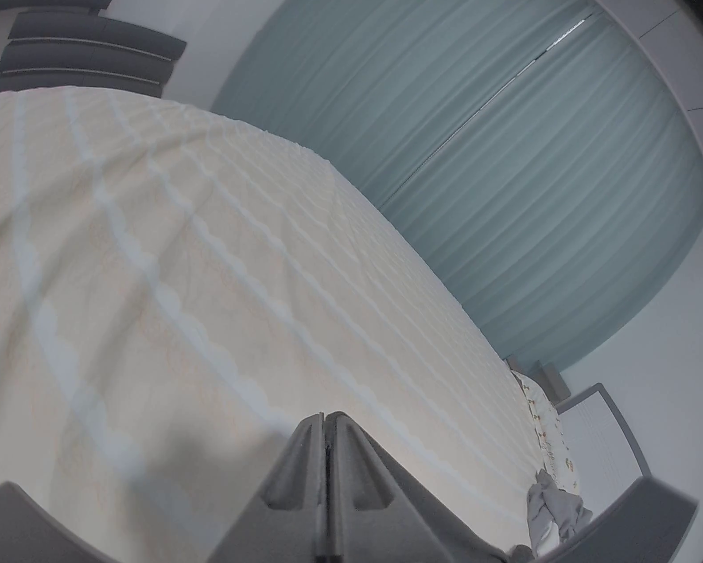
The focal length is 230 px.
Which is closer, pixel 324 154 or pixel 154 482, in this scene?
pixel 154 482

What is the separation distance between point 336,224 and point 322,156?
114.4 cm

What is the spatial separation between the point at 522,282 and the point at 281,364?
1526 millimetres

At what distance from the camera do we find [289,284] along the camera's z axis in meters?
0.228

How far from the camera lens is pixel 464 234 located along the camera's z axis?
1264mm

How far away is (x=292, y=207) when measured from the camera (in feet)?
1.183

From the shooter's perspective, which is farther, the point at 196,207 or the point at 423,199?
the point at 423,199

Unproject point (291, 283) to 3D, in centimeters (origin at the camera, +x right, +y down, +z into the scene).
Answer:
(-6.2, 0.1, 23.1)

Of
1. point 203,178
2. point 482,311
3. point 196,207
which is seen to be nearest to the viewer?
point 196,207

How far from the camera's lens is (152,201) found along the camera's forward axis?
15.9 cm

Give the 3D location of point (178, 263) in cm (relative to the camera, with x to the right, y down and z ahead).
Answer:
(-13.1, -1.6, 14.6)

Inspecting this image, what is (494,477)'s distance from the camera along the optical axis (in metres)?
0.263

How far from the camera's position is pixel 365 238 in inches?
21.78

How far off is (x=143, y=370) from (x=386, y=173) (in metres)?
1.418

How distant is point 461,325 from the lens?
29.86 inches

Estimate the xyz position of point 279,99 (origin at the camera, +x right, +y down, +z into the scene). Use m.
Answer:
(-0.464, -1.274, 1.318)

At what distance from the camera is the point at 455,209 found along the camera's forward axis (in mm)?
1243

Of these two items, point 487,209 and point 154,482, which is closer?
point 154,482

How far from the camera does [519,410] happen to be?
697 mm

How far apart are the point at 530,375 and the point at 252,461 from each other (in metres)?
1.940

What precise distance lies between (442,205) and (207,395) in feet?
4.563

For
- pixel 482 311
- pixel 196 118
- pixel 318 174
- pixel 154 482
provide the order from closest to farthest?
pixel 154 482 → pixel 196 118 → pixel 318 174 → pixel 482 311

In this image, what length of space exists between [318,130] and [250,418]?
160.8 centimetres
